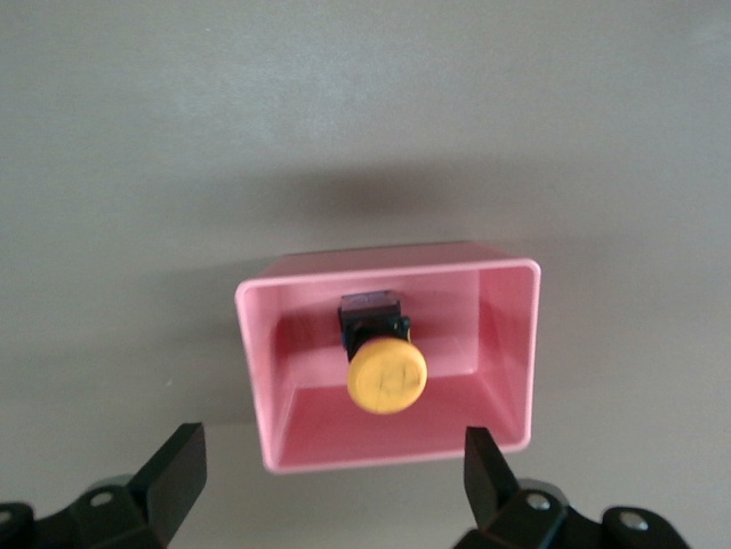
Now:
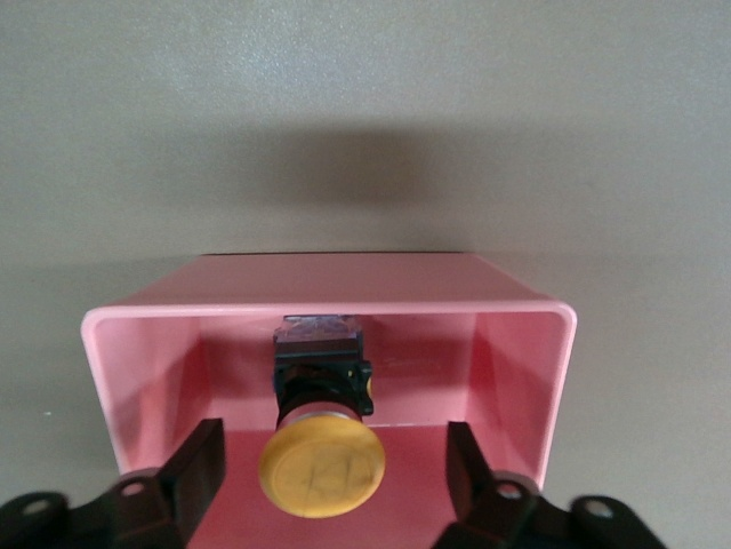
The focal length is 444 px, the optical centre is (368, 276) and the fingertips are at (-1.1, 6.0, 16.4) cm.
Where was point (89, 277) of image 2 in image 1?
[202, 278]
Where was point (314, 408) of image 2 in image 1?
[378, 338]
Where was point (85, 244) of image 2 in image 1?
[200, 253]
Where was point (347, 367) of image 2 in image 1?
[394, 321]
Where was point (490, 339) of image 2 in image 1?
[490, 303]
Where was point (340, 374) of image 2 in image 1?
[390, 325]
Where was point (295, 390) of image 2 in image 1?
[361, 336]
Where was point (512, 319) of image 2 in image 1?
[502, 282]
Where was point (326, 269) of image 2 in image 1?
[373, 256]
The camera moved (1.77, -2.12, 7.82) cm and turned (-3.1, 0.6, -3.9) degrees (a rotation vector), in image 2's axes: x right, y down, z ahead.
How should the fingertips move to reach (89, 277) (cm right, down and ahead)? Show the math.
Match in image 1: (202, 278)
Lens distortion: small
Without the rotation = (202, 278) rotated by (3.1, -0.6, 3.9) degrees = (197, 242)
Shift in x = 197 - 89 = 108 px
Pixels from centre = 197 - 368 = -171 px
Depth = (focal length * move right - pixels from centre * move ahead) / shift = (444 * 1.77 - (-171) * 7.82) / 108 = (785.88 - (-1337.22)) / 108 = 2123.1 / 108 = 19.7 cm
Right of the camera = (x - centre x) * depth / focal length = (89 - 368) * 19.7 / 444 = -12.4 cm
Down from the camera = (y - centre y) * depth / focal length = (277 - 276) * 19.7 / 444 = 0.0 cm
From the fingertips = (right, down, depth) - fingertips = (-12.4, 0.0, 19.7) - (-1.1, 6.0, 16.4) = (-11.3, -6.0, 3.3) cm
If I closed now, would that point be between the fingertips? no
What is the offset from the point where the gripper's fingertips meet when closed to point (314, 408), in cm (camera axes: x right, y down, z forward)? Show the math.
Match in image 1: (378, 338)
Lens distortion: small
Without the rotation = (378, 338) rotated by (3.1, -0.6, 3.9) degrees = (370, 314)
Shift in y = 314 - 408 = -94 px
Pixels from centre = 314 - 276 = 38 px
Depth = (focal length * move down - pixels from centre * move ahead) / shift = (444 * (-2.12) - 38 * 7.82) / (-94) = (-941.28 - 297.16) / (-94) = -1238.44 / (-94) = 13.2 cm
Right of the camera = (x - centre x) * depth / focal length = (314 - 368) * 13.2 / 444 = -1.6 cm
Down from the camera = (y - centre y) * depth / focal length = (408 - 276) * 13.2 / 444 = 3.9 cm
From the fingertips = (right, down, depth) - fingertips = (-1.6, 3.9, 13.2) - (-1.1, 6.0, 16.4) = (-0.5, -2.1, -3.2) cm
If I closed now, would that point be between the fingertips? no
